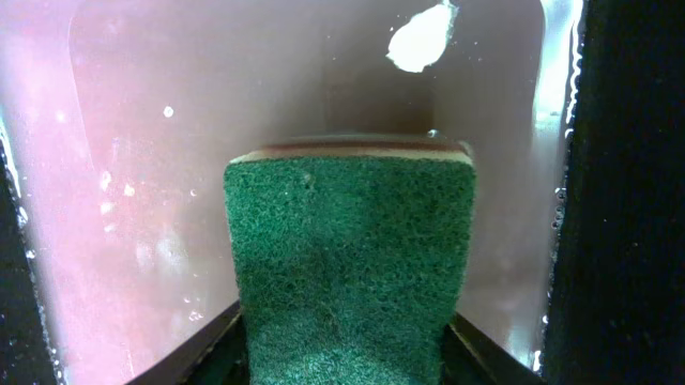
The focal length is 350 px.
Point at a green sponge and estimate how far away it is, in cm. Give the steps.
Position in the image: (350, 224)
Edge pixels: (236, 268), (463, 268)
Span in pixels = 463 - 236 = 227 px
Actual span ~ 5.1 cm
Distance = focal length * actual span / span in pixels = 350 * 5.1 / 227 = 7.9 cm
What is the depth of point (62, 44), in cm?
10.3
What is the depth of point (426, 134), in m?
0.098
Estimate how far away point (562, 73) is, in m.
0.089
